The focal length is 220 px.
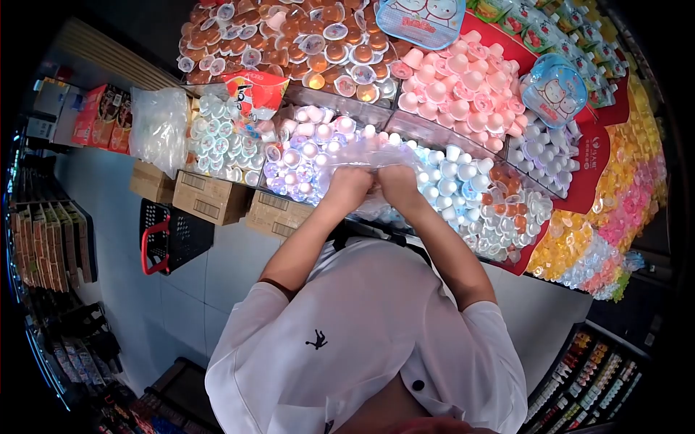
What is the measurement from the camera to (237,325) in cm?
25.8

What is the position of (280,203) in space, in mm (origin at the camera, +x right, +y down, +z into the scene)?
(-299, -53, 1004)

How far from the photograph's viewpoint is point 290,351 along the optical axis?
21.2 cm

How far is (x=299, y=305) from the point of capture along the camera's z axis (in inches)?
11.23

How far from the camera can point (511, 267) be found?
65.3 centimetres

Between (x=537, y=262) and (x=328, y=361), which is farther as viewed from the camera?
(x=537, y=262)

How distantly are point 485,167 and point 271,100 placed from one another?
0.523 meters

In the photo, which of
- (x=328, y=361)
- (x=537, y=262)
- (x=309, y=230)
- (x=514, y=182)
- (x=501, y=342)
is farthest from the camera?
(x=537, y=262)

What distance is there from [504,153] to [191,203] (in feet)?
3.883

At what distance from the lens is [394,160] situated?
477mm

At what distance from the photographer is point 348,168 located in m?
0.468

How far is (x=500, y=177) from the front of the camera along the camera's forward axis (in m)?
0.482

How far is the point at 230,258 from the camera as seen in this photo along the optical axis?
145.8cm

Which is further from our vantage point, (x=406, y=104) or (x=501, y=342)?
(x=406, y=104)

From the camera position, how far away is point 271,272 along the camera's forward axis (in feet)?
1.368

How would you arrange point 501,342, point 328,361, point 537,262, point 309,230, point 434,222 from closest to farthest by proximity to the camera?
point 328,361, point 501,342, point 434,222, point 309,230, point 537,262

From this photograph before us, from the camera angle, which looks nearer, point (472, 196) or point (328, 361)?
point (328, 361)

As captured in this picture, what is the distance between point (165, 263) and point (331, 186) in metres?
1.076

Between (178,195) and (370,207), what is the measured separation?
90.1 centimetres

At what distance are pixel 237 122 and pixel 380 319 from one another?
0.516 meters

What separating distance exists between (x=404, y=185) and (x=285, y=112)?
37.4cm

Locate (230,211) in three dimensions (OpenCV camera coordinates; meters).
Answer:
(-0.500, -0.014, 0.887)

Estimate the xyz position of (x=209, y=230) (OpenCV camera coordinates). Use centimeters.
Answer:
(-102.3, 11.5, 145.6)
